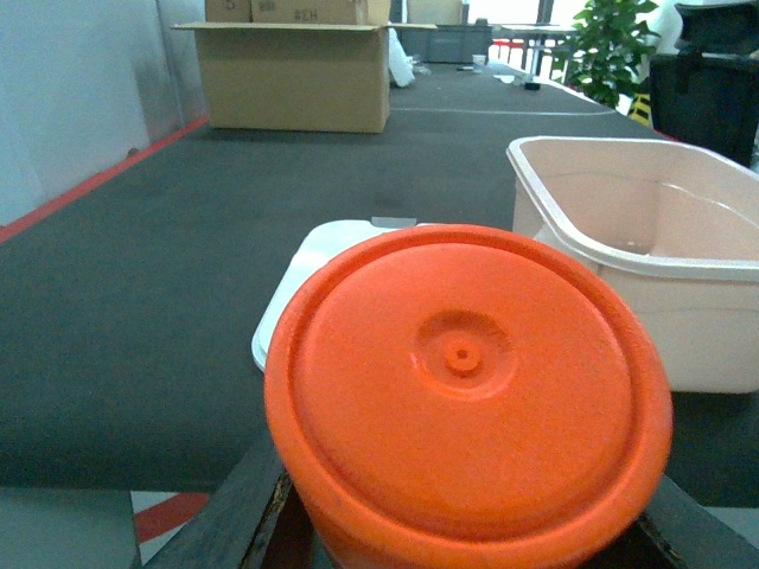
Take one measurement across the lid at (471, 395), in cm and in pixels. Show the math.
True size ≈ 5.3 cm
Endpoints: (264, 393), (669, 398)
Size in pixels = sqrt((669 - 264)^2 + (398 - 393)^2) = 405 px
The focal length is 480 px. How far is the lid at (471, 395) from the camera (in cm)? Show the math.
Distance = focal length * true size / size in pixels = 480 * 5.3 / 405 = 6.3 cm
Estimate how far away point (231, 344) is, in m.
0.474
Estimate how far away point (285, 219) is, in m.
0.751
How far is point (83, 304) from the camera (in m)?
0.535
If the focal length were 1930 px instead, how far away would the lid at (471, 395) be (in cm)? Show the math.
Distance = focal length * true size / size in pixels = 1930 * 5.3 / 405 = 25.3 cm
